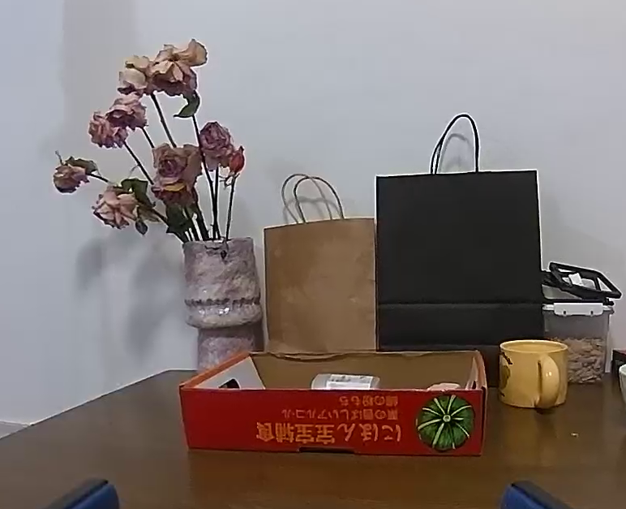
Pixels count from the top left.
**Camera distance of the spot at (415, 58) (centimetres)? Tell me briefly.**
102.2 centimetres from the camera.

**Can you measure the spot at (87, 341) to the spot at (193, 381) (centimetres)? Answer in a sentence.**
That's roughly 66.5 centimetres.

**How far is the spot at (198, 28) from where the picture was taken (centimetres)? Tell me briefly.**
Around 114.7 centimetres.

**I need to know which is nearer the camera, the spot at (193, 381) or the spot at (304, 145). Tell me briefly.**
The spot at (193, 381).

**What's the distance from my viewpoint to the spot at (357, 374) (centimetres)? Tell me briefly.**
Roughly 81.5 centimetres from the viewpoint.

